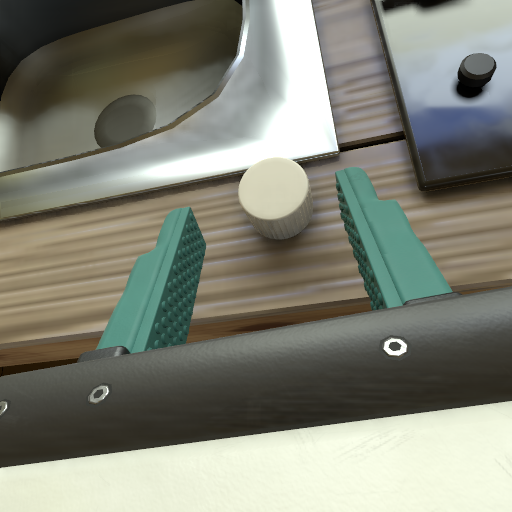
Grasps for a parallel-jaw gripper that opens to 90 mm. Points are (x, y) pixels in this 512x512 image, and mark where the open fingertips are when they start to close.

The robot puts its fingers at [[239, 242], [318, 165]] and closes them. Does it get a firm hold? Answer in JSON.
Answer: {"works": true}

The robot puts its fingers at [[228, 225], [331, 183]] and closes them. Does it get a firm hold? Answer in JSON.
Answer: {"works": true}

